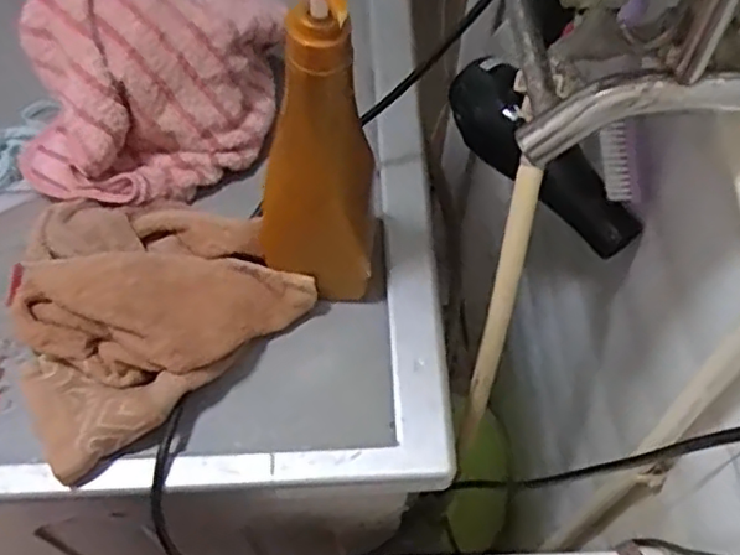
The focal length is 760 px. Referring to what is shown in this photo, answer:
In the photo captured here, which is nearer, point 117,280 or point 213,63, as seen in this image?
point 117,280

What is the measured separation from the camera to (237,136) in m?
0.654

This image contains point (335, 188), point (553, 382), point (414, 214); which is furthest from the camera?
point (553, 382)

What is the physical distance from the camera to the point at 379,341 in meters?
0.601

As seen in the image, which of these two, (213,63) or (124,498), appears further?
(213,63)

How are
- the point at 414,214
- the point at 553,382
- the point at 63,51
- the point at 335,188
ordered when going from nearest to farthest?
the point at 335,188, the point at 63,51, the point at 414,214, the point at 553,382

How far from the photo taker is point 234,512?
58.5 cm

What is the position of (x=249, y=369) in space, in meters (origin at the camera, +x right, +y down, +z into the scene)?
(-0.091, 0.071, 0.583)

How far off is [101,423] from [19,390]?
94 millimetres

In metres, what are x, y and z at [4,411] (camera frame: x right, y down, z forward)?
(-0.266, 0.098, 0.563)

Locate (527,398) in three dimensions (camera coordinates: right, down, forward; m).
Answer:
(0.230, 0.177, 1.096)

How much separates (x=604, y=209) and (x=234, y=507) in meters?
0.406

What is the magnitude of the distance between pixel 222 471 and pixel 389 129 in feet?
1.084

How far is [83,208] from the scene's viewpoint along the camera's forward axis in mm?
611

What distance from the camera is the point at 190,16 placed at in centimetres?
60.9

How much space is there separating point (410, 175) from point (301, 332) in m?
0.171

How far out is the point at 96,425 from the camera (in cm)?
51.4

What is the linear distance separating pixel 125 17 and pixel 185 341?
0.253 meters

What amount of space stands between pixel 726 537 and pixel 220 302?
40.7cm

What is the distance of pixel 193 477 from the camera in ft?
1.751

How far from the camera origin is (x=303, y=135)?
487 millimetres

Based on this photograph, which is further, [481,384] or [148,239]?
[481,384]

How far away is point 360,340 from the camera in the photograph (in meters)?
0.604
